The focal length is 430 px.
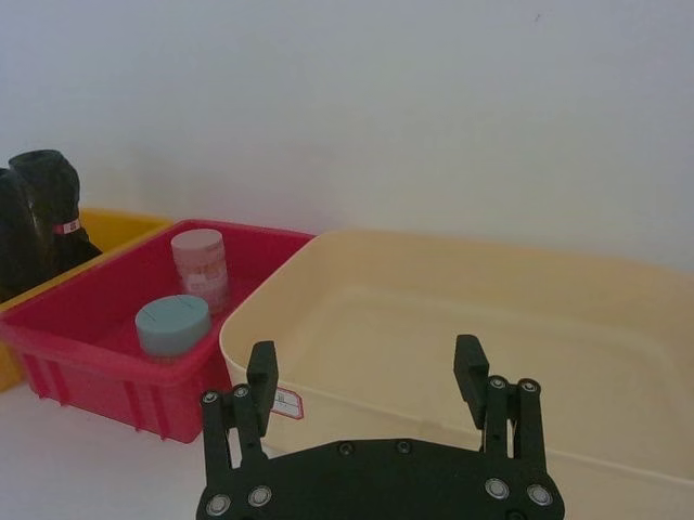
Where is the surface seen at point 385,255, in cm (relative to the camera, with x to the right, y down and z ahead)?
(3.9, -0.5, 46.3)

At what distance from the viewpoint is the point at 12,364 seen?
34.7 centimetres

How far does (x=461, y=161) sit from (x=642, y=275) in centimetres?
19.8

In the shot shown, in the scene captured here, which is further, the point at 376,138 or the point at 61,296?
the point at 376,138

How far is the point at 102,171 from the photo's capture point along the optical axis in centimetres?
53.6

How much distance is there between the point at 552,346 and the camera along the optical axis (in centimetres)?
40.0

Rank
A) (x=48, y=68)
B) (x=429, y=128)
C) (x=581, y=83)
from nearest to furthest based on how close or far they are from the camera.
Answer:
(x=581, y=83) < (x=429, y=128) < (x=48, y=68)

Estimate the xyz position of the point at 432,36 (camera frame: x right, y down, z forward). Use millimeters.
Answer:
(74, -199, 376)

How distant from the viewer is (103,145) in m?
0.519

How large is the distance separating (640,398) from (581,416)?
5.9 centimetres

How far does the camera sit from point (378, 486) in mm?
104

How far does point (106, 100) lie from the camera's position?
49.1 centimetres

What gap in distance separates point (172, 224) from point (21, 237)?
14.8 cm

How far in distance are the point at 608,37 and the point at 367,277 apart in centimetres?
30.7

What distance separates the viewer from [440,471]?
10.8 centimetres

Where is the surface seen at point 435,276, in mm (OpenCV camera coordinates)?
(92, 18, 454)

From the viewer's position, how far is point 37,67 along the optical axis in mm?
497

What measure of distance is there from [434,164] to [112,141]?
1.266 ft

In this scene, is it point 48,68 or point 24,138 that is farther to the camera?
point 24,138

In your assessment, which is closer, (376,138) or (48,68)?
(376,138)

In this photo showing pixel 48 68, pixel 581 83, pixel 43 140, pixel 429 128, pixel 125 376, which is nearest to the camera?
pixel 125 376

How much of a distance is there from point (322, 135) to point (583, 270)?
291 mm

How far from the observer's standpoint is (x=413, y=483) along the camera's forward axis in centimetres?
10.4
